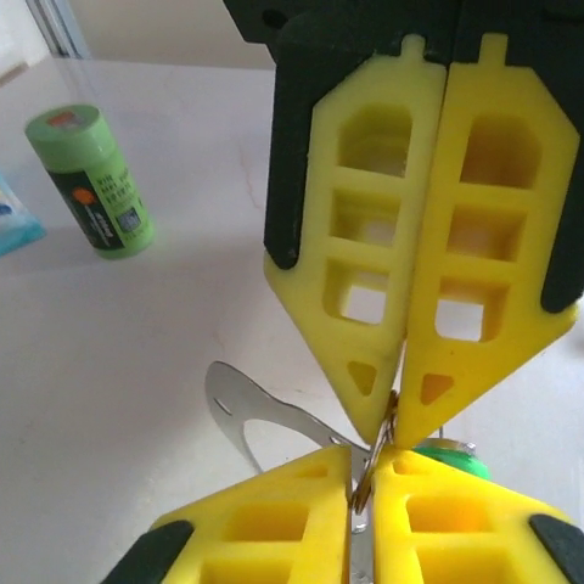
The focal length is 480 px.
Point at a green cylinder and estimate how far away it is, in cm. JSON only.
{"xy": [72, 139], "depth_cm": 30.8}
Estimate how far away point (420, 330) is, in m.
0.08
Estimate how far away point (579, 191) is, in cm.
6.7
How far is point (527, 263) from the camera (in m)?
0.07
